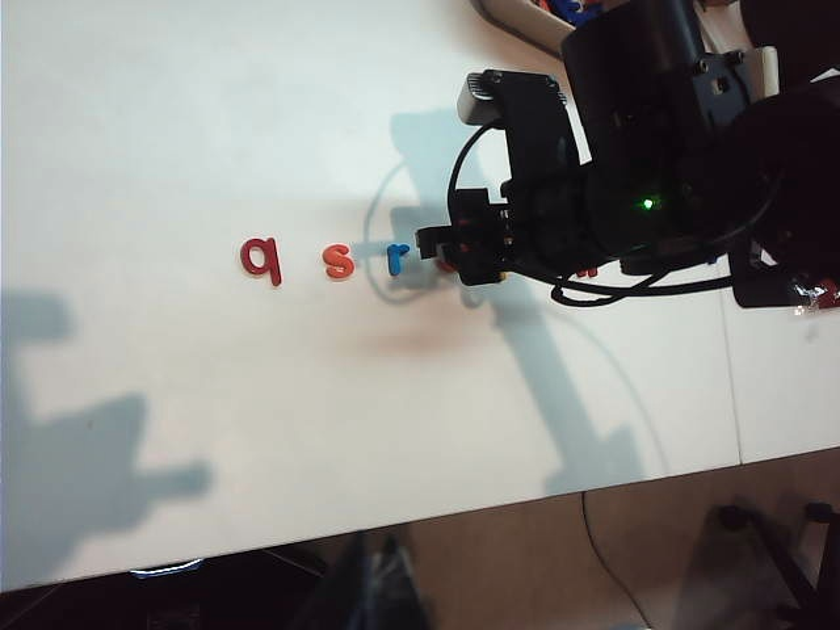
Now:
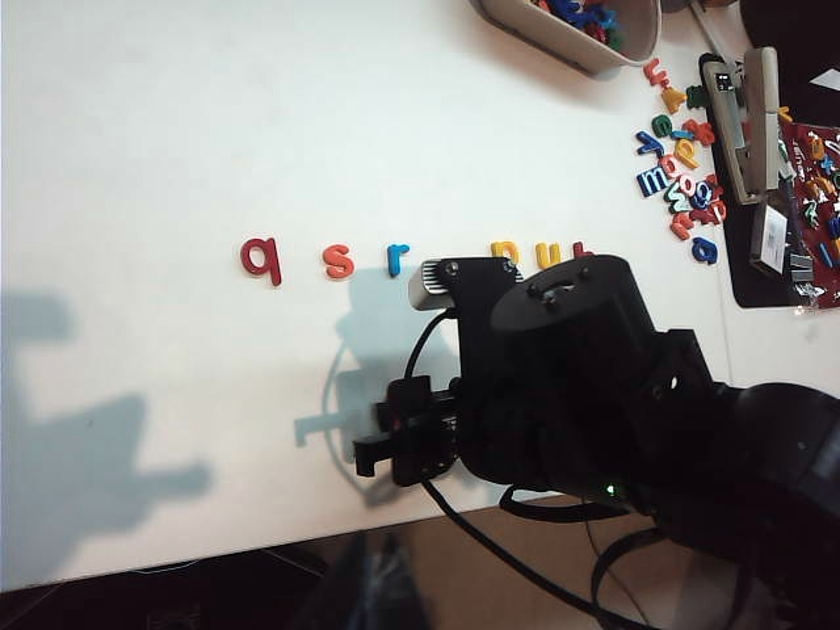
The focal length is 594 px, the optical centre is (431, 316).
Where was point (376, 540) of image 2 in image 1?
[375, 540]
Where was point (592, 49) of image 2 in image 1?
hidden
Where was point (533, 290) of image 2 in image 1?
moved
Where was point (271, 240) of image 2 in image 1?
[270, 240]
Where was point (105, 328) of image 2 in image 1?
[105, 328]
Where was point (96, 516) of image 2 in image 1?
[96, 516]
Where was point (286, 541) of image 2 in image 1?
[288, 540]
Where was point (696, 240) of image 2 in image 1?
hidden
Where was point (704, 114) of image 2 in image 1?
hidden
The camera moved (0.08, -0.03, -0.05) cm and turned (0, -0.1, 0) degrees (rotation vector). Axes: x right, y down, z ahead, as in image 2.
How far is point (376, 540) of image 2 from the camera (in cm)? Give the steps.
Same point in image 1: (375, 540)
Lens distortion: small
Corrected for the turn = (375, 540) rotated by (0, 0.1, 0) degrees = (376, 540)
Disparity in x = 376 - 376 = 0 px, too small to triangulate
Depth ≈ 118.3 cm
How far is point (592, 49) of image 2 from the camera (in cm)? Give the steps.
Same point in image 1: hidden, so can't triangulate
Depth ≈ 52.6 cm
